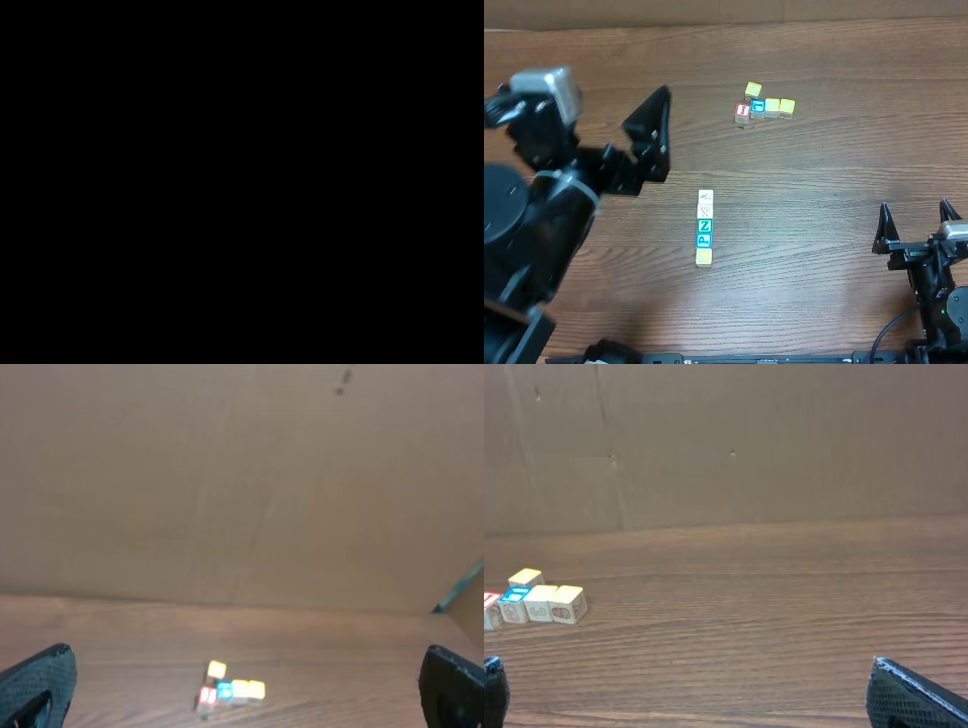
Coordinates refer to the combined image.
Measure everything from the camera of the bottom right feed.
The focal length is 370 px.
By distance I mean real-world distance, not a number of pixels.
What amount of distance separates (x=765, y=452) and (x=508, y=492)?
437 mm

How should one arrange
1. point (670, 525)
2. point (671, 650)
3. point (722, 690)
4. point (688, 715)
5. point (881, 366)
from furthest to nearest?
1. point (670, 525)
2. point (881, 366)
3. point (671, 650)
4. point (722, 690)
5. point (688, 715)

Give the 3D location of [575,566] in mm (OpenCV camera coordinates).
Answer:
(-219, 31, 523)

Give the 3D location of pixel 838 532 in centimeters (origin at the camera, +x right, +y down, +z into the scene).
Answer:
(16.9, -2.0, 58.8)

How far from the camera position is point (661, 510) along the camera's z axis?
0.621m

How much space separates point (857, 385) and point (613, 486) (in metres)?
0.395

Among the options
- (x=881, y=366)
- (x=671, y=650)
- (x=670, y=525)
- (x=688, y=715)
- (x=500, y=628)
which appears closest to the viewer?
(x=688, y=715)

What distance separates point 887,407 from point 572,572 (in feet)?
1.659

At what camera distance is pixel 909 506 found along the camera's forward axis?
625 mm

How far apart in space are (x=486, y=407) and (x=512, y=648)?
0.395 m

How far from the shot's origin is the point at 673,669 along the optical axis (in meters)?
0.343

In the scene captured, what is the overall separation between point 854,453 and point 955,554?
0.196m

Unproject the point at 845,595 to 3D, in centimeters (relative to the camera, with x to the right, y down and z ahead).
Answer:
(13.5, 5.5, 44.1)

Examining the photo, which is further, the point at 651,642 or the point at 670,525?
the point at 670,525

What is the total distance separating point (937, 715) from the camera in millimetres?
74

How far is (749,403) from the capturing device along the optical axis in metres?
0.547

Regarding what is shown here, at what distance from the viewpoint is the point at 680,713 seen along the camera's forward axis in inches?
11.84

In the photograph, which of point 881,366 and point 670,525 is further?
point 670,525

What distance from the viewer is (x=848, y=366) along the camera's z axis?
1.729 feet

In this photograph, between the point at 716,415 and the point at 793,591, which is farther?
the point at 716,415

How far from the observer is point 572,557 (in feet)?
1.802

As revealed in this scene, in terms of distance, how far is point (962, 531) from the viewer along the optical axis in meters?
0.574

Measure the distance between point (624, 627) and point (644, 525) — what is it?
267mm
